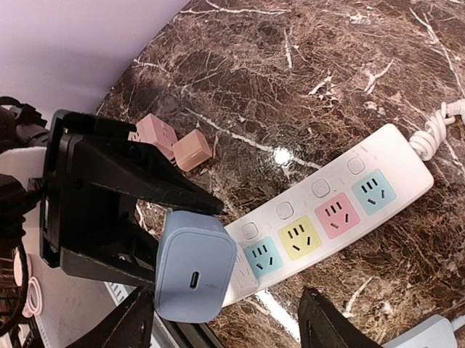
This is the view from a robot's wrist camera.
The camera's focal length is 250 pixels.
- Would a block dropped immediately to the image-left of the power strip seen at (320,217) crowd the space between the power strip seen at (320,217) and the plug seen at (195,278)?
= yes
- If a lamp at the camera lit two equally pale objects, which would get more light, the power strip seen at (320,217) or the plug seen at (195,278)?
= the plug
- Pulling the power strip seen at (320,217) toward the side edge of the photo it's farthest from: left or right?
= left
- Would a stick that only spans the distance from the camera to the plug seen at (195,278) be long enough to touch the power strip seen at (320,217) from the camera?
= no
